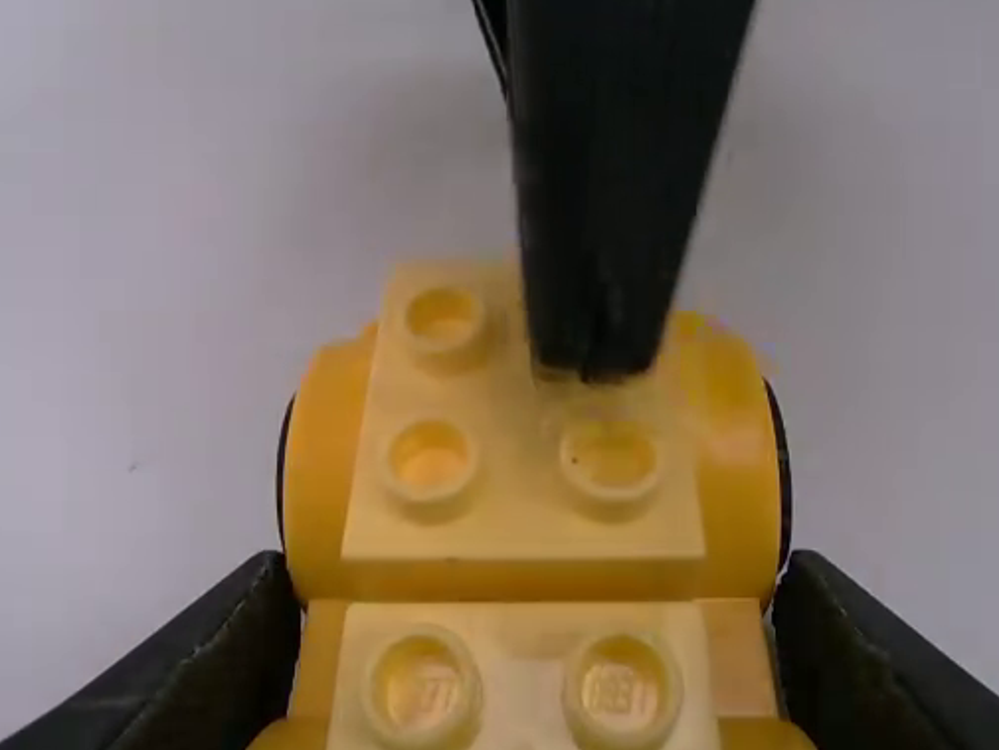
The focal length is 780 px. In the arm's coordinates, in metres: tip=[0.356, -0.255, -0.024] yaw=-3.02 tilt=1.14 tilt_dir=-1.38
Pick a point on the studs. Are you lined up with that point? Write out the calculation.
Studs: at (432, 462)
Where the gripper would land if lowered straight down: (527, 598)
Error right in the picture ≈ -0.005 m
Error up in the picture ≈ 0.005 m
Picture right, in the arm's axes = (cos(yaw), sin(yaw)) = (cos(-3.02), sin(-3.02)) = (-0.993, -0.121)
Picture up, in the arm's axes = (-sin(yaw), cos(yaw)) = (0.121, -0.993)
Move = error right * picture right + error up * picture up = -0.005 * (-0.993, -0.121) + 0.005 * (0.121, -0.993) = (0.006, -0.004) m
Goal = tip + move = (0.356, -0.255) + (0.006, -0.004) = (0.362, -0.259) m
Distance to move = sqrt(0.006^2 + (-0.004)^2) = 0.007 m
Lined up (within 0.02 m)? 0.007 < 0.02, so yes
